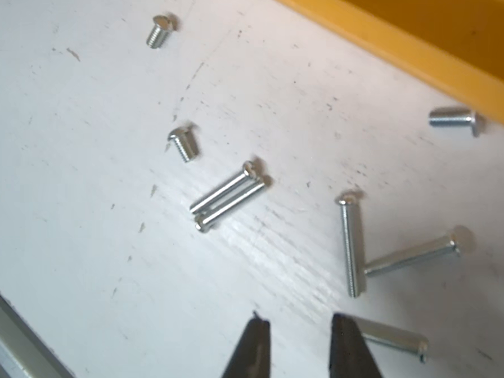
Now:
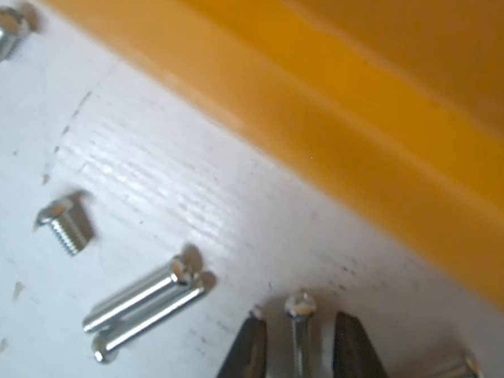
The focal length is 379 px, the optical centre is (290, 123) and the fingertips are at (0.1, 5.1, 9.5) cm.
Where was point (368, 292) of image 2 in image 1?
[375, 189]
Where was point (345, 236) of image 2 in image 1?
[358, 149]
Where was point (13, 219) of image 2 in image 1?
[154, 144]
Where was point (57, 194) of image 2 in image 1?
[179, 125]
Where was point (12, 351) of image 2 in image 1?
[146, 232]
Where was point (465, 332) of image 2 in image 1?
[447, 218]
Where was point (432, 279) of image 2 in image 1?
[422, 178]
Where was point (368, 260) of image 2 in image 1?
[374, 165]
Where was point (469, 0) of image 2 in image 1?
out of view
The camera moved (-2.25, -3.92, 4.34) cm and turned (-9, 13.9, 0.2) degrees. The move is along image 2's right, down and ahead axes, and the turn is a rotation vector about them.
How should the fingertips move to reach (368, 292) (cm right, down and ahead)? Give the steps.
Match in image 1: (375, 189)
Lens distortion: small
Without the rotation = (375, 189) rotated by (9, -13.9, -0.2) degrees = (281, 128)
Parallax in y = 128 - 292 = -164 px
Pixels from centre = 128 - 123 = 5 px
Depth = (focal length * move down - pixels from centre * move ahead) / parallax = (379 * (-3.92) - 5 * 4.34) / (-164) = (-1485.68 - 21.7) / (-164) = -1507.38 / (-164) = 9.2 cm
Right of the camera ≈ 1.9 cm
Down from the camera ≈ 3.8 cm
Offset = (right, down, depth) - fingertips = (1.9, 3.8, 9.2) - (0.1, 5.1, 9.5) = (1.8, -1.3, -0.3) cm
Between the fingers? maybe
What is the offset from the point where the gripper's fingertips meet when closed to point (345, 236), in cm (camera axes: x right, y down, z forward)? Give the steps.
Match in image 1: (358, 149)
Lens distortion: small
Without the rotation = (358, 149) rotated by (9, -13.9, -0.2) degrees = (265, 89)
Parallax in y = 89 - 236 = -147 px
Pixels from centre = 89 - 123 = -34 px
Depth = (focal length * move down - pixels from centre * move ahead) / parallax = (379 * (-3.92) - (-34) * 4.34) / (-147) = (-1485.68 - (-147.56)) / (-147) = -1338.12 / (-147) = 9.1 cm
Right of the camera ≈ 1.3 cm
Down from the camera ≈ 2.5 cm
Offset = (right, down, depth) - fingertips = (1.3, 2.5, 9.1) - (0.1, 5.1, 9.5) = (1.2, -2.6, -0.4) cm
Between the fingers? no
